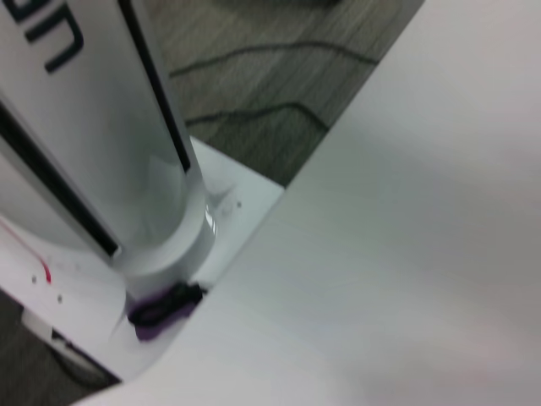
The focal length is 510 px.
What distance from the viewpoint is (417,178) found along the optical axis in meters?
0.31

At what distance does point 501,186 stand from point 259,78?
1241mm

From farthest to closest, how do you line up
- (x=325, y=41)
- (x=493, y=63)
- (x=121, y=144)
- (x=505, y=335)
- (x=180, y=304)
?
(x=325, y=41) > (x=180, y=304) > (x=121, y=144) > (x=493, y=63) > (x=505, y=335)

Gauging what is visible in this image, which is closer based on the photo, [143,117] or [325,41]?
[143,117]

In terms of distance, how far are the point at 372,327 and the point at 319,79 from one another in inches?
49.85

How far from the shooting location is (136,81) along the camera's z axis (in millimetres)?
518

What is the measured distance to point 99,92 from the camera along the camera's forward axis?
479 millimetres

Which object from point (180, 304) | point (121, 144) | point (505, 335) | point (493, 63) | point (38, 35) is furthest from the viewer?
point (180, 304)

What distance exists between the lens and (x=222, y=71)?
1.50 meters

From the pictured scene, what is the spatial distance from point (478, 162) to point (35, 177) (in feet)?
1.30

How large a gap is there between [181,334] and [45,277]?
615 millimetres

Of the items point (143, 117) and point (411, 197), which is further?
point (143, 117)

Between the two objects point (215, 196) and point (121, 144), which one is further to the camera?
point (215, 196)

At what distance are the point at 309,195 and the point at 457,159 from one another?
0.09 meters

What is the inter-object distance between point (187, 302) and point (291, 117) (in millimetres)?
757

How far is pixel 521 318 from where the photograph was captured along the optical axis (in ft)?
0.87

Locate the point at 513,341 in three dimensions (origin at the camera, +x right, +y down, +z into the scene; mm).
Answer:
(119, 69, 260)

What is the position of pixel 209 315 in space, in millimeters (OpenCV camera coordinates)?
(-36, 60, 276)

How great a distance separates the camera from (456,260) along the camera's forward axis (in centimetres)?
28.2

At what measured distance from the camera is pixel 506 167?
0.998 feet

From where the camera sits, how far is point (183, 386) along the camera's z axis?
25.9 centimetres

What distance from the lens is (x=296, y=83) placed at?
4.786ft

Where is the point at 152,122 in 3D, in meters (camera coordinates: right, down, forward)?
(-0.137, -0.091, 0.570)
